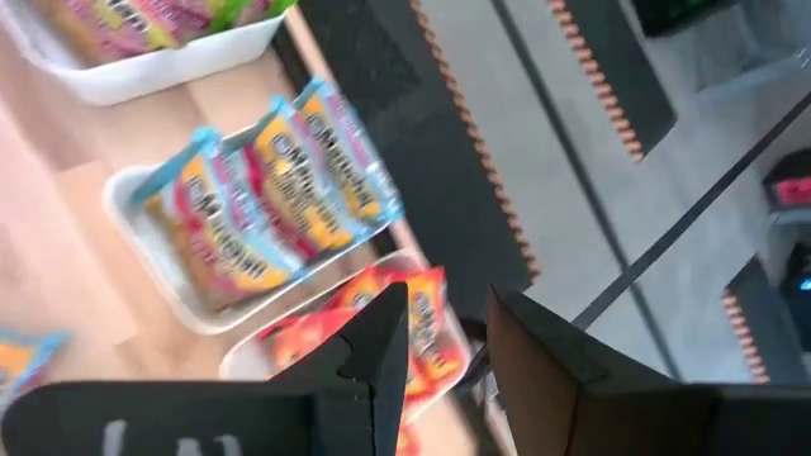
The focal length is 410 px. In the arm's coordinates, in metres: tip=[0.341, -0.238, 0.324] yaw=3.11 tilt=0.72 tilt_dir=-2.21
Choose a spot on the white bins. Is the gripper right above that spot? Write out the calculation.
White bins: pixel (153, 255)
Going straight down, the gripper lands at: (270, 312)
Offset right in the picture ≈ -0.099 m
Offset up in the picture ≈ 0.043 m
Picture right, in the arm's axes = (cos(yaw), sin(yaw)) = (cos(3.11), sin(3.11)) = (-1.000, 0.032)
Picture up, in the arm's axes = (-sin(yaw), cos(yaw)) = (-0.032, -1.000)
Move = offset right · picture right + offset up · picture up = -0.099 · (-1.000, 0.032) + 0.043 · (-0.032, -1.000) = (0.098, -0.046) m
Goal = tip + move = (0.341, -0.238) + (0.098, -0.046) = (0.439, -0.284) m
Distance to move = √(0.098² + (-0.046)²) = 0.108 m
Lined up (within 0.02 m)? 0.108 ≥ 0.02, so no
